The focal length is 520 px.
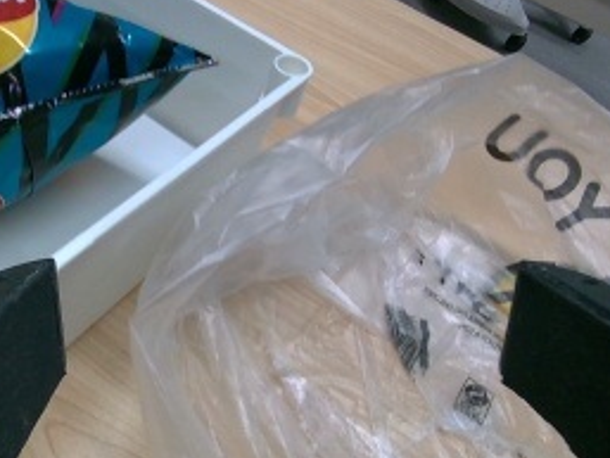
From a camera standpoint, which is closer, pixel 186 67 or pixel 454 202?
pixel 186 67

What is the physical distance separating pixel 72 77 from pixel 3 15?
3.1 centimetres

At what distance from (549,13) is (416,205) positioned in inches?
80.46

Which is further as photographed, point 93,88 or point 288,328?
point 288,328

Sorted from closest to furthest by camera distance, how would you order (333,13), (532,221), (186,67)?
(186,67)
(532,221)
(333,13)

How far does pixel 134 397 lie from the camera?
0.682 ft

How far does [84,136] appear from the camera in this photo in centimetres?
21.0

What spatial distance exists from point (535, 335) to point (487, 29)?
6.371 ft

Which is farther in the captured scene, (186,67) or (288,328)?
(288,328)

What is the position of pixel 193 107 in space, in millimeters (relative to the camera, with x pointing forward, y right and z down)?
(296, -65, -70)

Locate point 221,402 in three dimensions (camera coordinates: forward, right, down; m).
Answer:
(0.210, -0.035, 0.072)

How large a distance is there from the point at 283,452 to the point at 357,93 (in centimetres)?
26.7

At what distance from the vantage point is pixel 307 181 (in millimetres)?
192

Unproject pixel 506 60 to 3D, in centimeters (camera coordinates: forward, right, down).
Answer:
(25.2, 9.1, -7.7)

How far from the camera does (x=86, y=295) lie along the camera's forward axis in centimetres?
18.8

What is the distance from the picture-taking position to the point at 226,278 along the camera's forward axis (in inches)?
8.77

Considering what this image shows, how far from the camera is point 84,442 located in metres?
0.19

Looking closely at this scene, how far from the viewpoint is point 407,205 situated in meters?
0.27

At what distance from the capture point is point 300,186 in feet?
0.62

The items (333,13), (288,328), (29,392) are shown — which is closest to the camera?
(29,392)

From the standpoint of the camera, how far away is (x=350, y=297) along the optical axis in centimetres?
26.8

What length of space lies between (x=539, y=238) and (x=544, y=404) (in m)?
0.23

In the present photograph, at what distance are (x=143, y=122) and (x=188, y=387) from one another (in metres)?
0.17
